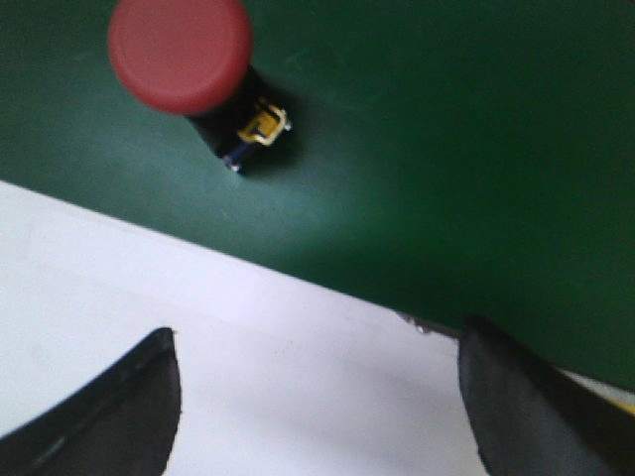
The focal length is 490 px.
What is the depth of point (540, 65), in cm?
20.1
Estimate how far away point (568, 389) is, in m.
0.081
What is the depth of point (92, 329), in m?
0.267
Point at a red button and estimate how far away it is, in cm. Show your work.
Position in the image: (180, 52)
Edges: (110, 57), (250, 57)
Span in pixels = 250 - 110 = 140 px
Actual span: about 3.1 cm
Distance from the camera = focal length * actual span / span in pixels = 490 * 3.1 / 140 = 10.8 cm
